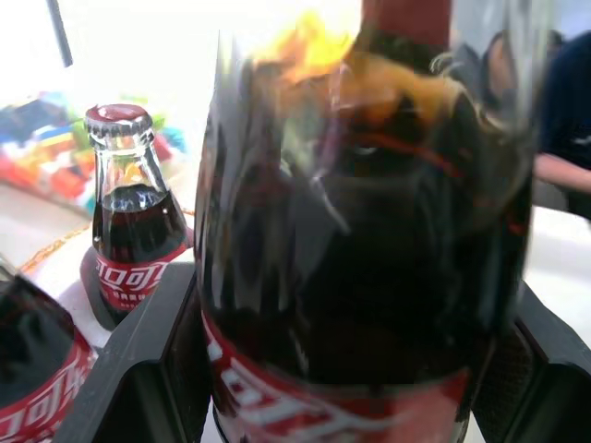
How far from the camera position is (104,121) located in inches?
6.77

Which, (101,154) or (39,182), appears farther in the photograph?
(39,182)

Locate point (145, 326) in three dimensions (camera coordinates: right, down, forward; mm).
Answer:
(-26, 18, 62)

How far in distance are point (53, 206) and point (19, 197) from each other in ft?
0.143

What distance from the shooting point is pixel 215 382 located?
66 millimetres

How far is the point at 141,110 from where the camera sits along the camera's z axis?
0.184 m

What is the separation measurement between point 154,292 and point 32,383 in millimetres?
113

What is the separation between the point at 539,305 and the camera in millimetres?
67

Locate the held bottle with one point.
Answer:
[370,240]

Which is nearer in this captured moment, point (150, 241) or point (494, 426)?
point (494, 426)

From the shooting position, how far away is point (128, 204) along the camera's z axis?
18.8cm

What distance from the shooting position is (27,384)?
0.137m

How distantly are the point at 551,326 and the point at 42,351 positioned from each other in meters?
0.168

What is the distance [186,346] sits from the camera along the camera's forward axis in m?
0.064

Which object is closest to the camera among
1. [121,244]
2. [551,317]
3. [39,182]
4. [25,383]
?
[551,317]

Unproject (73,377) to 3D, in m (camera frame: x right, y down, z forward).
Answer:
(-0.094, 0.065, 0.152)

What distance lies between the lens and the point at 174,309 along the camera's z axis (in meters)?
0.064
